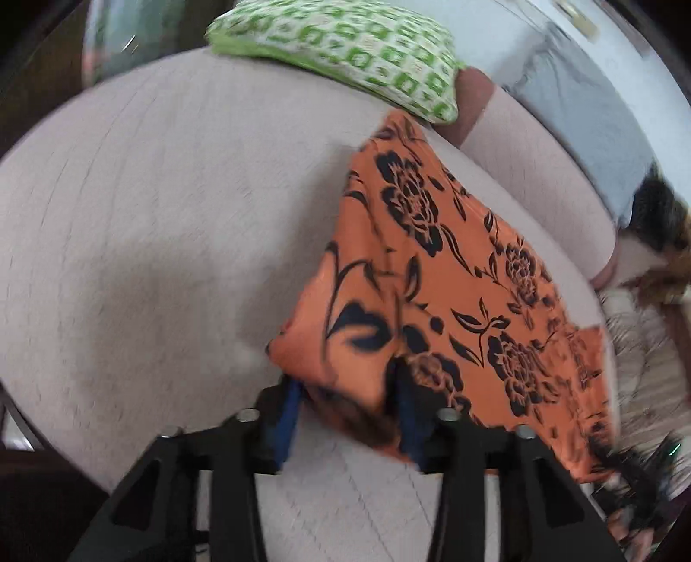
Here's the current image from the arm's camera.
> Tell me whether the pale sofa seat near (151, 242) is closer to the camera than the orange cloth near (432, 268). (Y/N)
Y
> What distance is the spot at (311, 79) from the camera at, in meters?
0.348 m
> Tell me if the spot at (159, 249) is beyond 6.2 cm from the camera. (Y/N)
Y
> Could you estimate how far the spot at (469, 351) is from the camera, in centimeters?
15.5 cm
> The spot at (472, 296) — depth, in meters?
0.184 m
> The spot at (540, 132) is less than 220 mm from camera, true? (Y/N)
N
